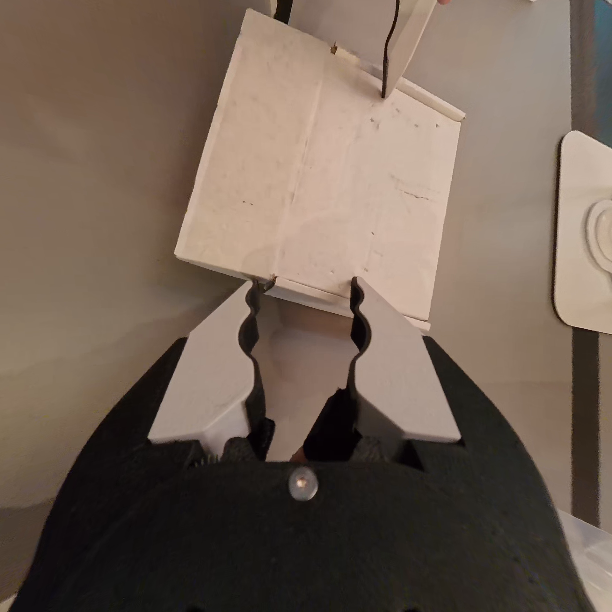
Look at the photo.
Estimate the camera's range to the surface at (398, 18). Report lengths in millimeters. 130
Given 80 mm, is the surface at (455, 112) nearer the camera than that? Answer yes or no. No.
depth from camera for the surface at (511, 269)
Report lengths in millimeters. 262
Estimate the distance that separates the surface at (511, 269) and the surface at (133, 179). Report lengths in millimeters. 339
